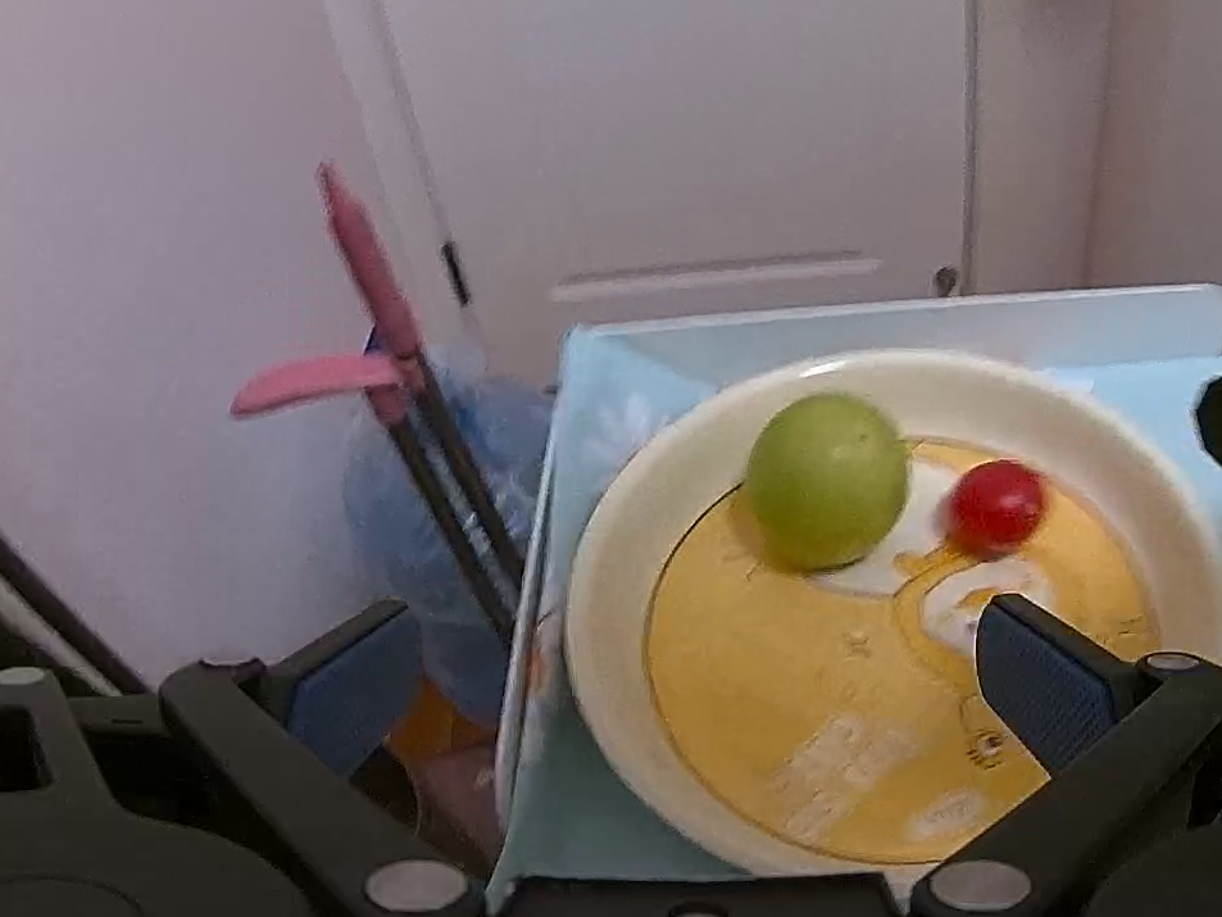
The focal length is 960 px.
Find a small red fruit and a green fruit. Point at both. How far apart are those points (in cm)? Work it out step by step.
Small red fruit: at (999, 504), depth ≈ 29.3 cm
Green fruit: at (827, 470), depth ≈ 28.4 cm
Gap in the image plane ≈ 5.8 cm
Depth gap = 29.3 − 28.4 = 0.9 cm
Straight-line distance = √(gap in the image plane² + depth gap²) = √(5.8² + 0.9²) = 5.9 cm
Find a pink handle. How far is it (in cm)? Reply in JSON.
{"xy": [314, 377], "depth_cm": 49.6}
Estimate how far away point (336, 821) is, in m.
0.067
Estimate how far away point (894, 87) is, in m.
1.190
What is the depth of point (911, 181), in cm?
128.7
